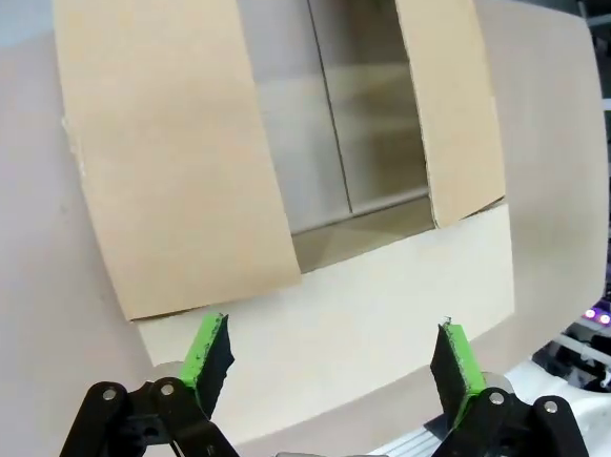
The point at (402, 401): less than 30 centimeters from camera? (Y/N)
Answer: N
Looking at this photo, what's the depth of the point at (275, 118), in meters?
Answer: It's about 0.365 meters away.
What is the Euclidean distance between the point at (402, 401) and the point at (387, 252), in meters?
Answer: approx 0.300 meters
